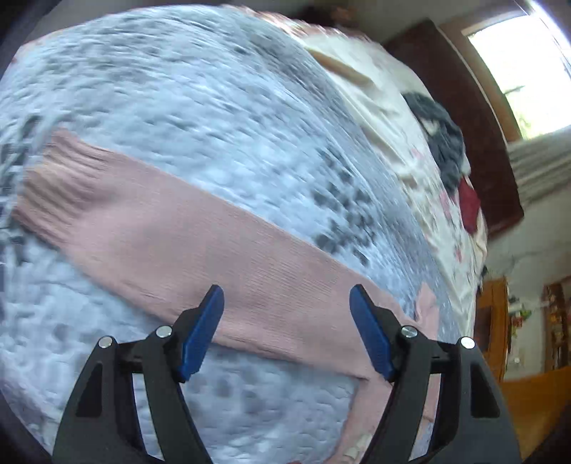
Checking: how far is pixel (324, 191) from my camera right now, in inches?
11.7 inches
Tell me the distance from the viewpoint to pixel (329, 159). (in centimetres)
31.8 centimetres
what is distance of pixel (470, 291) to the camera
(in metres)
0.788 metres
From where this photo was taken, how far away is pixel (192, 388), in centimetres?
13.2 centimetres
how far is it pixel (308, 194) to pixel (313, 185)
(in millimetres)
20 millimetres
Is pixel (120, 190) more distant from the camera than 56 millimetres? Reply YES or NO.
YES
